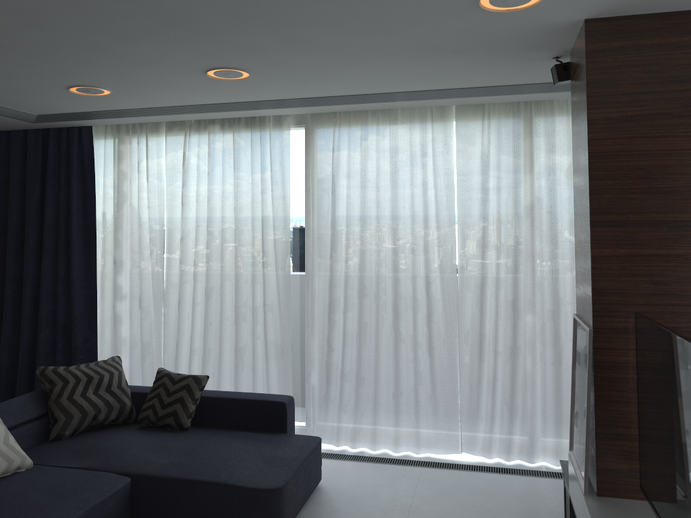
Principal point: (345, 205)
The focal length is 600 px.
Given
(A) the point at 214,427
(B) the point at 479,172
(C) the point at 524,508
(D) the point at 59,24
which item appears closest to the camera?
(D) the point at 59,24

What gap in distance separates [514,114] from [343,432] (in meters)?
2.67

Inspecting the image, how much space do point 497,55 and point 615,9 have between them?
718 mm

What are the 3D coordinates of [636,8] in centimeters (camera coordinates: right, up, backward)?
(122, 83, -249)

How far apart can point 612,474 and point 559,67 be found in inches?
77.3

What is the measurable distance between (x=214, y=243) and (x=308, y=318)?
0.98 metres

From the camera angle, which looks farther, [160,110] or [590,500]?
[160,110]

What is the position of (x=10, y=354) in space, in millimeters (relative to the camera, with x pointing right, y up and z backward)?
(-2916, -1294, -5188)

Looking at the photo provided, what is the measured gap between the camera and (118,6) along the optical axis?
244 centimetres

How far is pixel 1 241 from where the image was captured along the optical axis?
5281mm

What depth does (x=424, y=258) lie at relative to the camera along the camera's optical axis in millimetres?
4374

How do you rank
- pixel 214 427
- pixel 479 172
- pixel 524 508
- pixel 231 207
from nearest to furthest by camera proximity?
pixel 524 508
pixel 214 427
pixel 479 172
pixel 231 207

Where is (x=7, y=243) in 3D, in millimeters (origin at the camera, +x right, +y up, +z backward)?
(-3006, -332, -5295)

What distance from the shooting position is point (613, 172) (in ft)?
8.39

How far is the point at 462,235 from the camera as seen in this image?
4342 mm

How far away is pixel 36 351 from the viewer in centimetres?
518

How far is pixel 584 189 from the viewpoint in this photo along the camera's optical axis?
2690 mm

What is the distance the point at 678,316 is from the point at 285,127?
3.15 metres

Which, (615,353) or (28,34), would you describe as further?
(28,34)

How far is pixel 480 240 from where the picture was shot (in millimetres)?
4271

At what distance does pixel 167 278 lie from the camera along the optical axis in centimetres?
494

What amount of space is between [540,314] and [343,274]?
1.45m

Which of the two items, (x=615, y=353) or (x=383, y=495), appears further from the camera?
(x=383, y=495)
